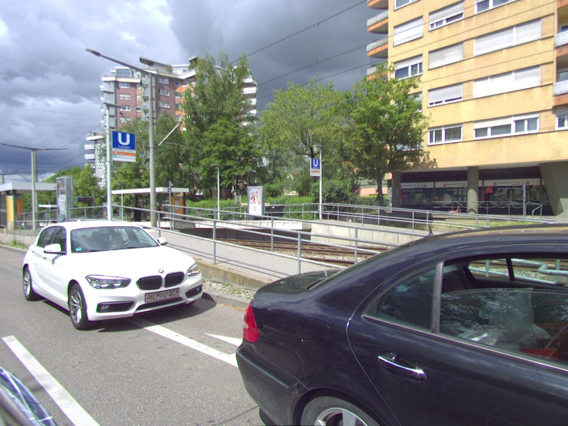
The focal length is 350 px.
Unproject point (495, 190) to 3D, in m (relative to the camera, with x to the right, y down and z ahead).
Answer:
(16.33, -1.69, 26.73)

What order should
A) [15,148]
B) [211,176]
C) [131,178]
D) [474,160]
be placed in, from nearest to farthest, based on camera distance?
[474,160] → [15,148] → [211,176] → [131,178]

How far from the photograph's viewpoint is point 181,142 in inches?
2132

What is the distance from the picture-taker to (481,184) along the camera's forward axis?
2691 cm

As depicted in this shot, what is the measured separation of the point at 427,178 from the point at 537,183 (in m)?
7.94

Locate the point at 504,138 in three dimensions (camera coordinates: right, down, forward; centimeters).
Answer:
(1432, -465, 2240)

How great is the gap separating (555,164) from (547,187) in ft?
11.4

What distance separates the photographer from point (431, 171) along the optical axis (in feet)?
94.0

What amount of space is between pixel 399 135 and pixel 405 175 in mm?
8658

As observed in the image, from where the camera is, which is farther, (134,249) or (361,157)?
(361,157)

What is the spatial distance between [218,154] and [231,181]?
4.85m

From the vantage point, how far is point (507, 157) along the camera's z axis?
22.3 metres

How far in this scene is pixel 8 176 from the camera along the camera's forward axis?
64.2 meters

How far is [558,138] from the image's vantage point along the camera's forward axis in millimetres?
20364

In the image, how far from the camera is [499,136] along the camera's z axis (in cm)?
2278

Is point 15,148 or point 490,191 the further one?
point 15,148

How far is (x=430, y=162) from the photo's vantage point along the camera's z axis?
1027 inches

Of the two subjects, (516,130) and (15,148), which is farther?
(15,148)

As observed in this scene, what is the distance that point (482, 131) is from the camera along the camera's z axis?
23721mm

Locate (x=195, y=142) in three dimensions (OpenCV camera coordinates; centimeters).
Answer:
(-1391, -1081, 5650)

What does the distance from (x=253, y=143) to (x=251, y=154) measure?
2.80 metres

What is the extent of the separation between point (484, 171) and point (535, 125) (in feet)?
19.4

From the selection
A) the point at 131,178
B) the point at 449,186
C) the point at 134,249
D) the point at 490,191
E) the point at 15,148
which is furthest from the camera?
the point at 131,178
